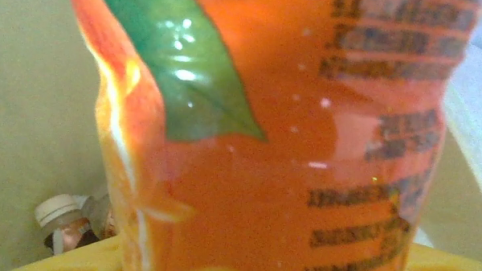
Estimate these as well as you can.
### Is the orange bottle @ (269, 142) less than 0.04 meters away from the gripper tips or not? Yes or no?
No

